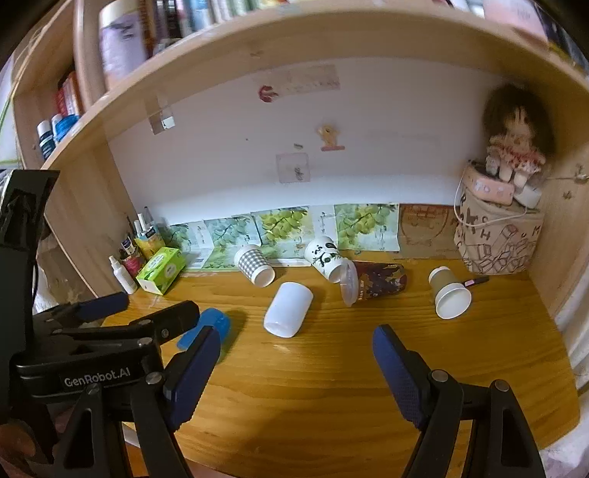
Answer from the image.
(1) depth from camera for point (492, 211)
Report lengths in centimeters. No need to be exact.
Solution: about 33 centimeters
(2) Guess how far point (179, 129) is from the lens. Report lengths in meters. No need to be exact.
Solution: about 0.49 meters
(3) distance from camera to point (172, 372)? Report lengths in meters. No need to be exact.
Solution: about 0.07 meters
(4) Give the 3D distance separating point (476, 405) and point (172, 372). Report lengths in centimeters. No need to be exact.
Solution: about 11 centimeters
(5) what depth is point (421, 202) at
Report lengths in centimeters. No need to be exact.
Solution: about 50 centimeters
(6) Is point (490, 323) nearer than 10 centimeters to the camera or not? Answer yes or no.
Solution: no
